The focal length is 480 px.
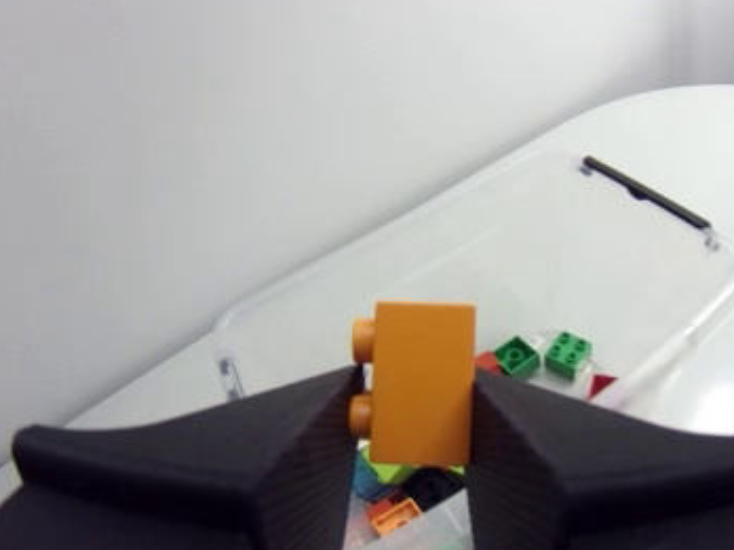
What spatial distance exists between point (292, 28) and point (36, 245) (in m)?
0.41

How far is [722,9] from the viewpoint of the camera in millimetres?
654

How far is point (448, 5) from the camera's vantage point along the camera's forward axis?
573mm

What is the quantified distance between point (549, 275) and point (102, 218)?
509 millimetres

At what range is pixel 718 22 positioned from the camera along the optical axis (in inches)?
26.37

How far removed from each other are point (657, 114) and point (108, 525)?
88.5 centimetres

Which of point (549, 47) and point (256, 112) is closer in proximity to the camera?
point (256, 112)

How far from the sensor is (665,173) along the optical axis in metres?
0.61

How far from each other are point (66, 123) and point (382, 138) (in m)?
0.41

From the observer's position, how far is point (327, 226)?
0.64 m

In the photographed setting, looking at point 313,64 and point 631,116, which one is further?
point 631,116

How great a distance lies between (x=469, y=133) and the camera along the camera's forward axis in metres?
0.66

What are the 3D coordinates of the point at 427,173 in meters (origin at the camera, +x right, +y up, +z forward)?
(0.084, 0.143, 0.663)

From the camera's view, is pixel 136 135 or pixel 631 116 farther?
pixel 631 116

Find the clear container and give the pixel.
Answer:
[600,251]

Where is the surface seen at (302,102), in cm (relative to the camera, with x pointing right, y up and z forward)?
(-8.2, 21.2, 56.0)

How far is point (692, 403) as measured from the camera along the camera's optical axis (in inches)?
15.52

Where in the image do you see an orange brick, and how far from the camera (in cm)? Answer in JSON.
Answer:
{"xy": [422, 380], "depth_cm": 9.4}

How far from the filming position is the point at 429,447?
9.3 cm
